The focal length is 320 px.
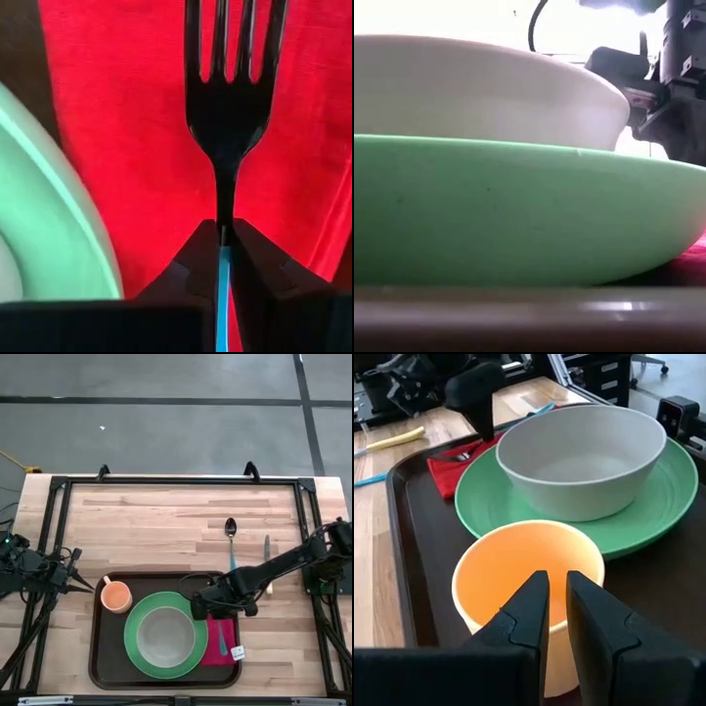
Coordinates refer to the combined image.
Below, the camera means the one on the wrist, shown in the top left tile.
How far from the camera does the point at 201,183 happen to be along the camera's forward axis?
0.13 meters

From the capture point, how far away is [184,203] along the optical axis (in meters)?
0.14

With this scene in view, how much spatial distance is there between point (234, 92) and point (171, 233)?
3.08 inches

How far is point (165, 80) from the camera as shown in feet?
0.37

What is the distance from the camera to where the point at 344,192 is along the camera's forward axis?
0.11m

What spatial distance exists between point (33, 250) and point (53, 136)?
6.5cm

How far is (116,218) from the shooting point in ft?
0.49

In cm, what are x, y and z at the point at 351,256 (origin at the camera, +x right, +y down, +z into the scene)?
(6.9, 3.2, 12.1)

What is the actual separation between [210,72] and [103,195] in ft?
0.26

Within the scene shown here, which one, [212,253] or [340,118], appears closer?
[212,253]

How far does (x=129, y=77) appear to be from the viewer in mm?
116

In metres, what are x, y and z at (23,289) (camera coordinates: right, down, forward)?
(-0.084, 0.063, 0.177)

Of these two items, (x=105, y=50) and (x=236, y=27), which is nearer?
(x=236, y=27)

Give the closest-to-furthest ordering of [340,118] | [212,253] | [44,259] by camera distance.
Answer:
[212,253] < [340,118] < [44,259]

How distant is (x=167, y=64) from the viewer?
11.0 centimetres

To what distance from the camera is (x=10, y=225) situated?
0.16 meters

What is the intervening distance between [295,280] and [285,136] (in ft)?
0.19
